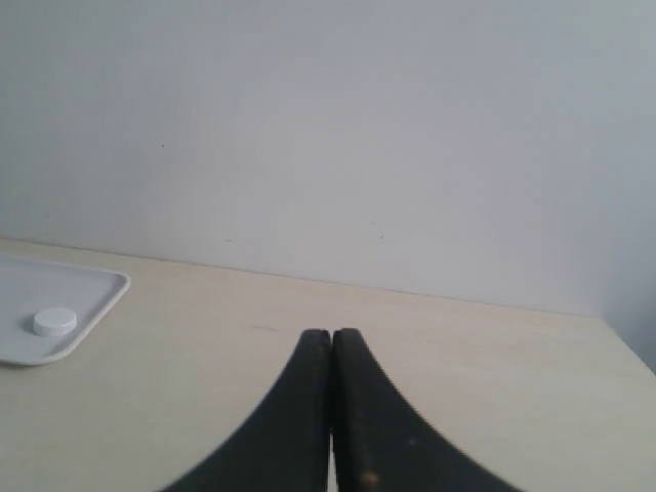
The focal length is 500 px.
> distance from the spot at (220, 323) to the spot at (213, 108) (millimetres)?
~264 mm
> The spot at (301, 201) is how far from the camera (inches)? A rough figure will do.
~27 in
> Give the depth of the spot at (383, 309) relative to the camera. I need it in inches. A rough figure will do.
~27 in
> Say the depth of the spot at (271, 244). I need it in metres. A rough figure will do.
~0.70 m
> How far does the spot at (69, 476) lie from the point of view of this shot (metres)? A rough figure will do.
~0.37 m
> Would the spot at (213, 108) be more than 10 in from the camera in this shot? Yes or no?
Yes
